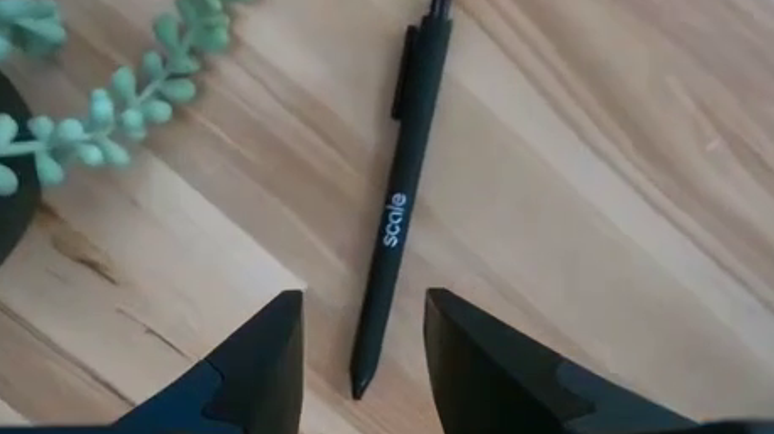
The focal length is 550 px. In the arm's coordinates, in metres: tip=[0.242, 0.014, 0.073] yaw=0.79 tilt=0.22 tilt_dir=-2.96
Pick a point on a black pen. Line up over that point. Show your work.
Black pen: at (397, 183)
Going straight down, the gripper lands at: (393, 222)
Error right in the picture ≈ 0.001 m
Error up in the picture ≈ 0.013 m
Picture right, in the arm's axes = (cos(yaw), sin(yaw)) = (cos(0.79), sin(0.79)) = (0.704, 0.710)
Picture up, in the arm's axes = (-sin(yaw), cos(yaw)) = (-0.710, 0.704)
Move = error right · picture right + error up · picture up = 0.001 · (0.704, 0.710) + 0.013 · (-0.710, 0.704) = (-0.009, 0.010) m
Goal = tip + move = (0.242, 0.014) + (-0.009, 0.010) = (0.233, 0.024) m
Distance to move = √((-0.009)² + 0.010²) = 0.013 m
Lined up already (within 0.02 m)? 0.013 < 0.02, so yes
